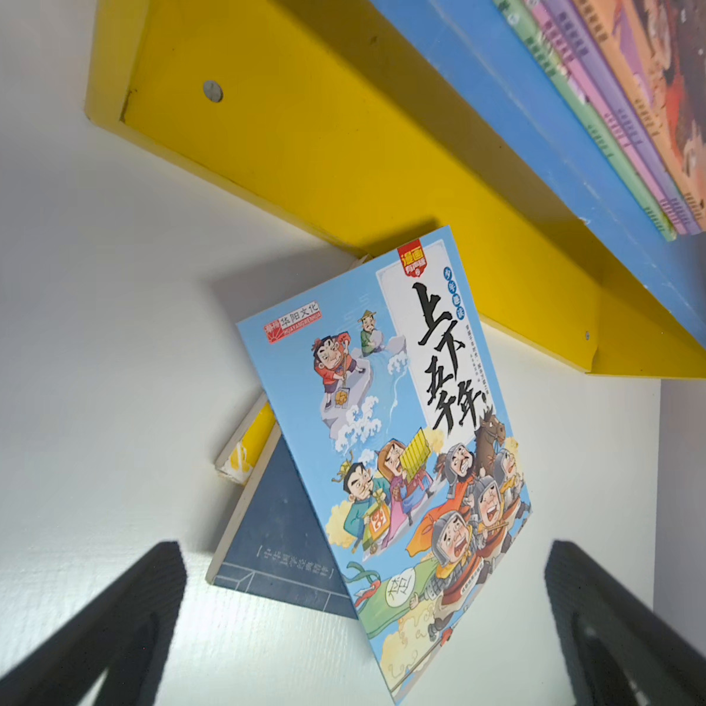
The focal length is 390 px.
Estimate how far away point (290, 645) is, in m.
0.222
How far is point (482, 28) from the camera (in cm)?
11.1
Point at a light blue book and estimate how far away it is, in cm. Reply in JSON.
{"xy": [369, 354], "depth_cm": 22.9}
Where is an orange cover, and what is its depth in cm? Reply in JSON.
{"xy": [656, 37], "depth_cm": 14.8}
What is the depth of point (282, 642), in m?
0.220
